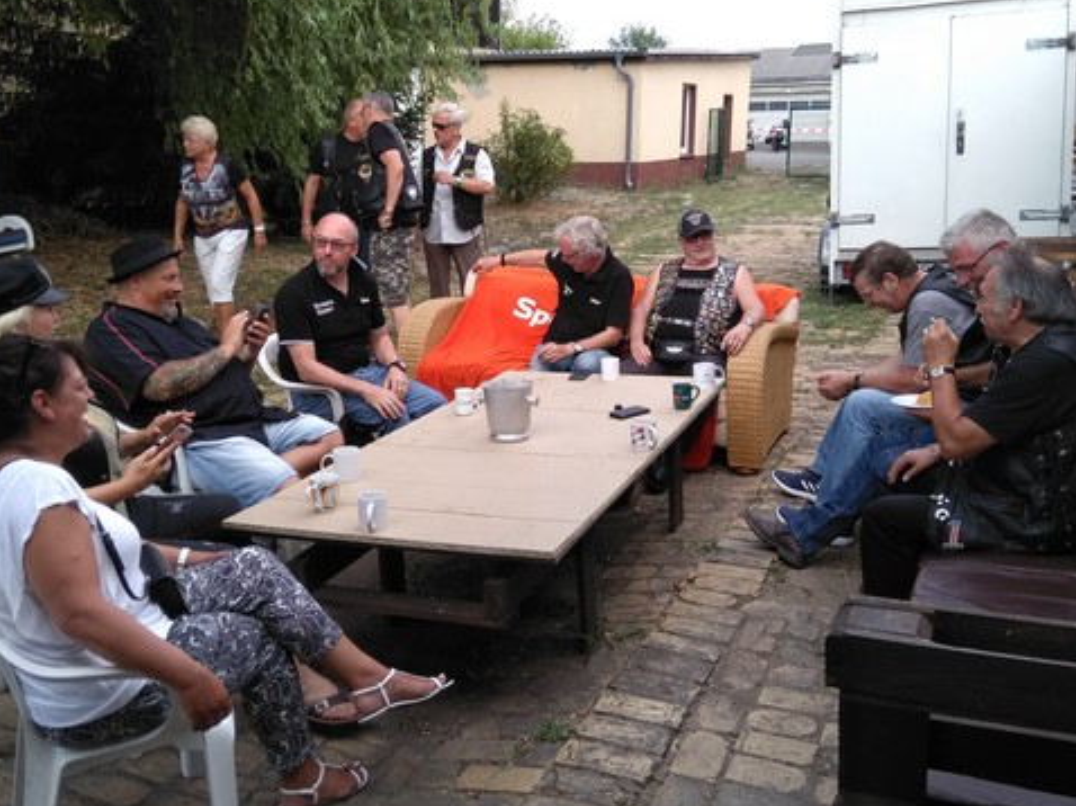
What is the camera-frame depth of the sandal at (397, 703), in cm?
206.0
